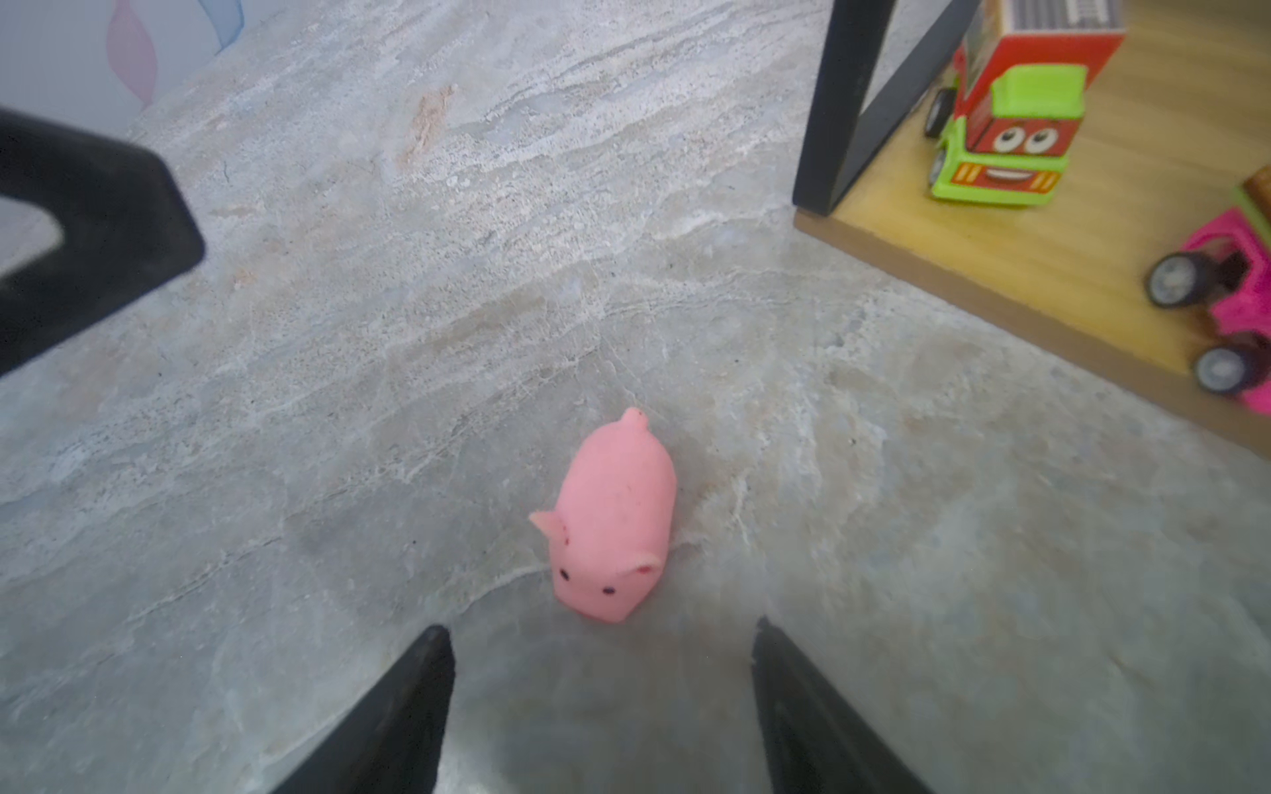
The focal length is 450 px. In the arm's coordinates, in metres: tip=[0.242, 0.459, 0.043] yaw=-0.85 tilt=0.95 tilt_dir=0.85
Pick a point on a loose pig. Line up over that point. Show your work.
Loose pig: pixel (613, 523)
Spot straight below the gripper: (616, 648)
Error right in the picture ≈ 0.004 m
Error up in the picture ≈ 0.024 m
Picture right, in the arm's axes = (cos(yaw), sin(yaw)) = (cos(-0.85), sin(-0.85)) = (0.660, -0.751)
Picture up, in the arm's axes = (-sin(yaw), cos(yaw)) = (0.751, 0.660)
Move = error right × picture right + error up × picture up = 0.004 × (0.660, -0.751) + 0.024 × (0.751, 0.660) = (0.021, 0.013) m
Target = tip + move = (0.242, 0.459) + (0.021, 0.013) = (0.263, 0.472) m
Length of the move = √(0.021² + 0.013²) = 0.025 m
Lined up to begin with (within 0.02 m)? 0.025 ≥ 0.02, so no
